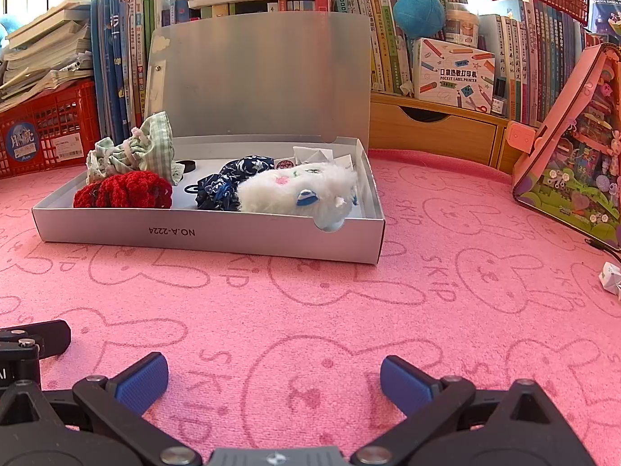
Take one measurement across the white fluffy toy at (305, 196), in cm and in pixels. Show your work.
Physical size ≈ 8.7 cm
Opposite edges: (236, 196), (357, 196)
Size in the image = 357 − 236 = 121 px
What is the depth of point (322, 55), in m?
0.367
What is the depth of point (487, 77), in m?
0.349
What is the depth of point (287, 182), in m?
0.220
